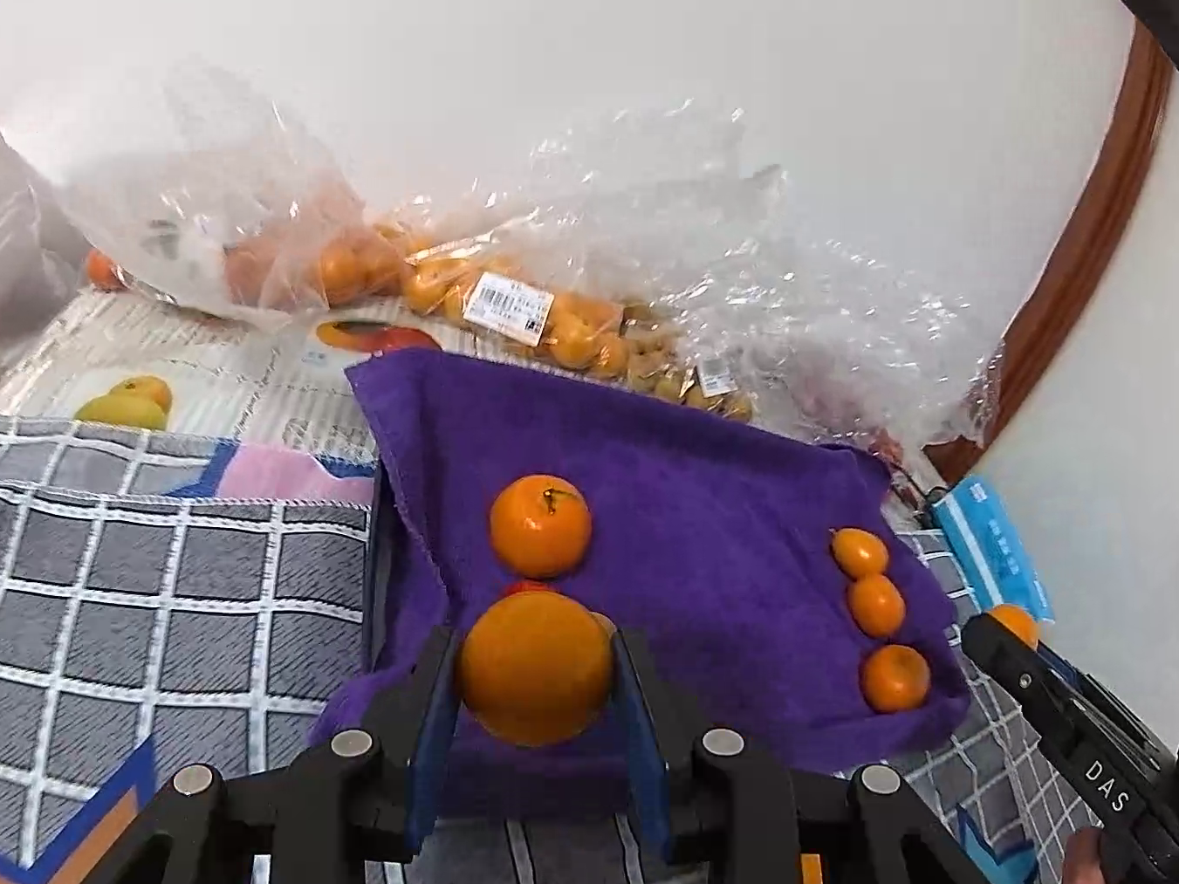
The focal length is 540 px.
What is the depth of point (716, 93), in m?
0.31
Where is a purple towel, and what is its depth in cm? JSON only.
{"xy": [716, 518], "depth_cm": 30.1}
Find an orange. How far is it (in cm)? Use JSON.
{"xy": [536, 661], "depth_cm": 10.3}
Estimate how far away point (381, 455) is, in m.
0.20
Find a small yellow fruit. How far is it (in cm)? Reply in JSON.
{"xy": [129, 408], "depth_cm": 21.1}
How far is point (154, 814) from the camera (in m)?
0.05
